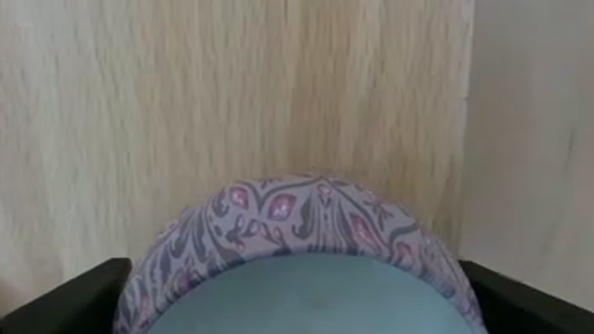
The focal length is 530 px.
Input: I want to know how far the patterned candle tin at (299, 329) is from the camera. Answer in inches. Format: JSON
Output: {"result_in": 3.1}
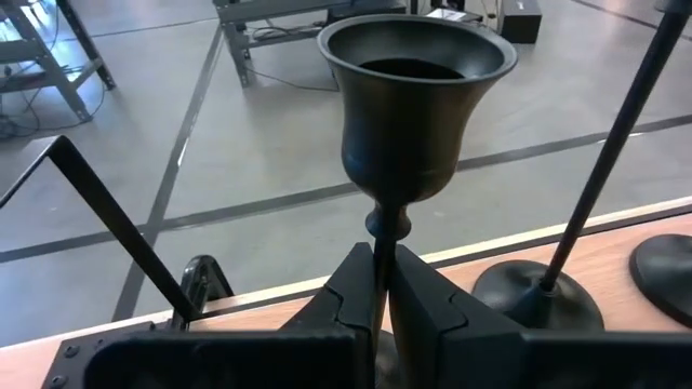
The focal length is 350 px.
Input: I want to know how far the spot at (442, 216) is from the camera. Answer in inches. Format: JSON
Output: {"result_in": 55.6}
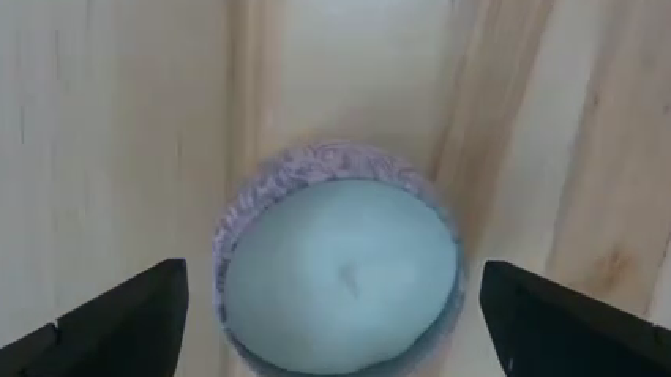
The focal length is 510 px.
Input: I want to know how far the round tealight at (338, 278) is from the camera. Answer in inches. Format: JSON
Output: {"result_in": 4.0}
